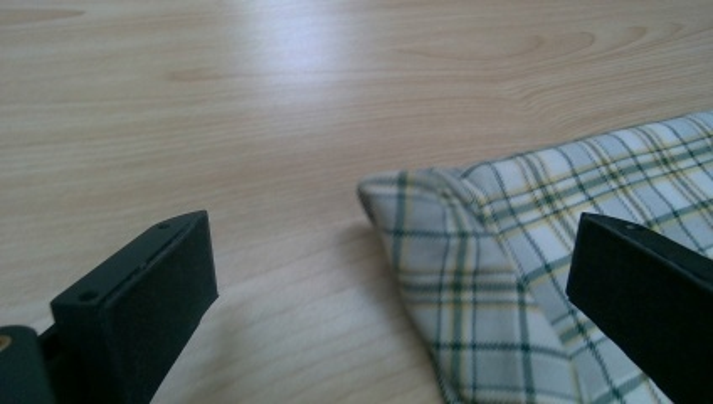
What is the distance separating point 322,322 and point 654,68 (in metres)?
0.259

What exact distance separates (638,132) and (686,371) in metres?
0.159

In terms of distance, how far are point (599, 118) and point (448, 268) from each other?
0.472ft

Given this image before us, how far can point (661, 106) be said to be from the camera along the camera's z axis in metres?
0.208

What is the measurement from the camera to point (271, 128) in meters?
0.158

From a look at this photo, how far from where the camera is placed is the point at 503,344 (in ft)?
0.364

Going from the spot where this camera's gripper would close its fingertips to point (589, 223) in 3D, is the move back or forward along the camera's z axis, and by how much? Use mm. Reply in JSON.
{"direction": "back", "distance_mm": 35}

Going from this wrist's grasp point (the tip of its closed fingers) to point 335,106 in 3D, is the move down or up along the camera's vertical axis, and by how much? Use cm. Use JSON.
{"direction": "up", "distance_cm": 5.2}

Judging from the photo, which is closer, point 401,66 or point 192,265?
point 192,265

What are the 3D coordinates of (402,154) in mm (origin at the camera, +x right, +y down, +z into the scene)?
(20, -21, 161)

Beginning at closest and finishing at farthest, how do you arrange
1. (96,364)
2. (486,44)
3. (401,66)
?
1. (96,364)
2. (401,66)
3. (486,44)

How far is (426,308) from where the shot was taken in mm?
115

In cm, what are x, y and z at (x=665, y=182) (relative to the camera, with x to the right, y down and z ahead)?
(14.5, -0.9, 17.0)

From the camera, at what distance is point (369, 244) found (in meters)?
0.136

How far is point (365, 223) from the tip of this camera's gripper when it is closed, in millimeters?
28

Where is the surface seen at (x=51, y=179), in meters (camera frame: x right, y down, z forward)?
(-0.111, -0.008, 0.132)

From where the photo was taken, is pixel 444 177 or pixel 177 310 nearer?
pixel 177 310

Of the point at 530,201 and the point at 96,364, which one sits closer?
the point at 96,364

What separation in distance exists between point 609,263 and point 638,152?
135 millimetres

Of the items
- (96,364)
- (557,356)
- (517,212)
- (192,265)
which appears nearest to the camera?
(96,364)

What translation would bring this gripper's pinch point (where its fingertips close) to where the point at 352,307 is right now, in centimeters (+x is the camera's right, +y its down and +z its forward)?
(-1.1, 2.8, 0.9)

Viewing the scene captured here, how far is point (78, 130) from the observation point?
5.67 inches

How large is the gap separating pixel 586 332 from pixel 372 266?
7.7cm

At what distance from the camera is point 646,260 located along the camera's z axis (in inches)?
2.62

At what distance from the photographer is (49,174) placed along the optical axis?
0.435 feet

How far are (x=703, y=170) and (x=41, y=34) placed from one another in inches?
12.67

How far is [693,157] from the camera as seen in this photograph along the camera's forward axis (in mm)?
181
